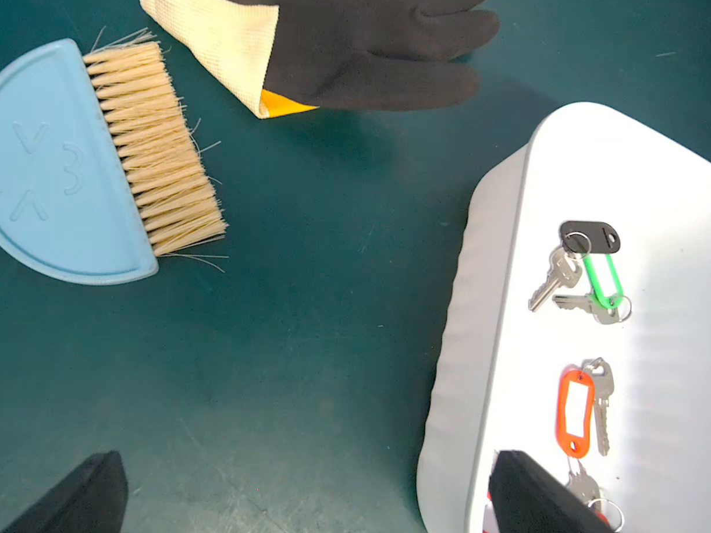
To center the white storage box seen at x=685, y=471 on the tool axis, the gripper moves 20.4 cm right and 11.6 cm down.
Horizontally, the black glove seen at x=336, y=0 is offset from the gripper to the right.
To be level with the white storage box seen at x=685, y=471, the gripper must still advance 7.0 cm.
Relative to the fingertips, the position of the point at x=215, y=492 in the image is lower.
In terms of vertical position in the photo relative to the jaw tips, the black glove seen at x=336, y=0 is further up.
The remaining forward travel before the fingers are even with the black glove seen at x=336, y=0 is 19.4 cm.
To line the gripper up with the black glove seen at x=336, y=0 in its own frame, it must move 9.7 cm up.
